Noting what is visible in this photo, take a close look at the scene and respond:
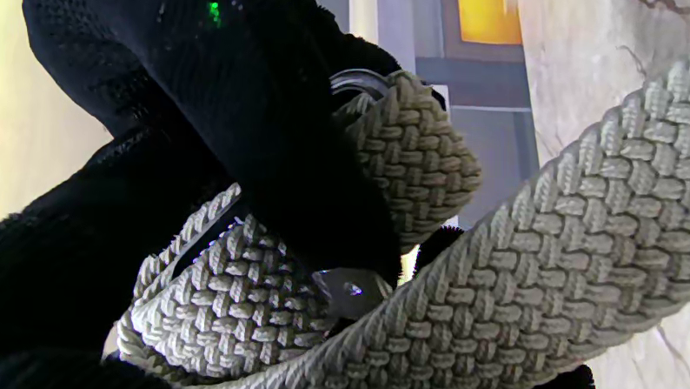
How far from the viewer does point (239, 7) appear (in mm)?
66

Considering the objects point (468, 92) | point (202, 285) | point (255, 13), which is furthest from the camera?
point (468, 92)

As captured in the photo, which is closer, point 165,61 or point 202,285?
point 165,61

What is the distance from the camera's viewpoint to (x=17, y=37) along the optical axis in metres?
0.46

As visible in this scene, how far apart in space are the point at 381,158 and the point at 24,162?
43.9cm

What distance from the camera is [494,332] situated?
0.07 m

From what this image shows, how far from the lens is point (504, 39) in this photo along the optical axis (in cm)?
50.1

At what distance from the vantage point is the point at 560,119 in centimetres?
41.3

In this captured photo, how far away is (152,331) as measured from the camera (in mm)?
103

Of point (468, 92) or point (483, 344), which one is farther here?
point (468, 92)

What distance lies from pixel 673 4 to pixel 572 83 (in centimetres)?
13.5

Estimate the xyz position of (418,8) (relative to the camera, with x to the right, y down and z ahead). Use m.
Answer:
(0.077, -0.196, 0.495)

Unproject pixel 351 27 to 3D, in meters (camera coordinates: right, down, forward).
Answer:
(0.006, -0.172, 0.483)

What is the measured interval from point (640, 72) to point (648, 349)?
168 millimetres

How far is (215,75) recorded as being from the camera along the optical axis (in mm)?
73

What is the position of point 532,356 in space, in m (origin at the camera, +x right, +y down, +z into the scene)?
(0.027, 0.023, 0.071)

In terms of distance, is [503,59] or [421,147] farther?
[503,59]

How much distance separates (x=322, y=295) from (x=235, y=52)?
5.5cm

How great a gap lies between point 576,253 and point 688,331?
252 mm

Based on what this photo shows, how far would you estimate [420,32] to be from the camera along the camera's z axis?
49.0 centimetres

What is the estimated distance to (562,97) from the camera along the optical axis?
406mm

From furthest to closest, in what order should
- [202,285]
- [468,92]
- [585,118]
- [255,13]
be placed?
[468,92] > [585,118] > [202,285] > [255,13]

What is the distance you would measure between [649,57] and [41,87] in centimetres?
50.0
